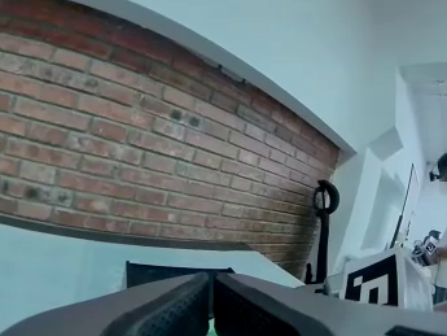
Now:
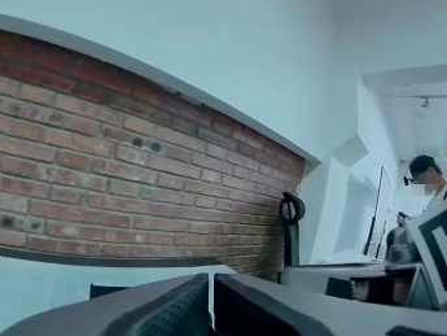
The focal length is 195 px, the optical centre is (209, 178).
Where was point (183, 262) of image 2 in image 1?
[214, 246]
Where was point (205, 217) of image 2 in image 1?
[239, 200]
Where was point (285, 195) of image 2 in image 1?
[321, 183]
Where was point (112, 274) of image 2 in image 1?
[143, 253]
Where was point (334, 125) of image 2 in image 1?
[372, 114]
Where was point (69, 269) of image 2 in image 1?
[97, 246]
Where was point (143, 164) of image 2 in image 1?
[180, 138]
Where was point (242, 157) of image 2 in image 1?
[280, 140]
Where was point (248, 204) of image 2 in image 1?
[282, 190]
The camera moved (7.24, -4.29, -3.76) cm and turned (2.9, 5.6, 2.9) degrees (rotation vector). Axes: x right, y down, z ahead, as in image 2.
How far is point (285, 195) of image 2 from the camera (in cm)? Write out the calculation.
In image 1: (321, 183)
Lens distortion: too large to triangulate
Depth by eye ≈ 97.3 cm
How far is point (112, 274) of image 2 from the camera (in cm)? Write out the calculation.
In image 1: (143, 253)
Lens distortion: too large to triangulate
Depth by eye ≈ 54.2 cm
